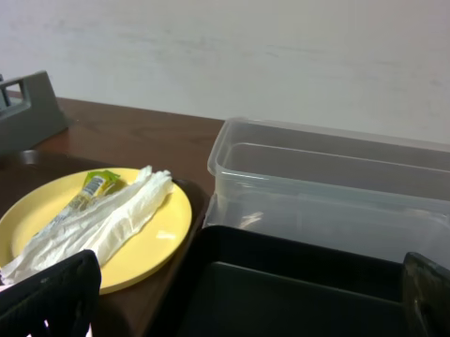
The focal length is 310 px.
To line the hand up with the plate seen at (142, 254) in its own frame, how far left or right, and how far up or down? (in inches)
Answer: Left 4.1 inches; down 5.3 inches
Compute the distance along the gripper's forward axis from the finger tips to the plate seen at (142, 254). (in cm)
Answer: 16.7 centimeters
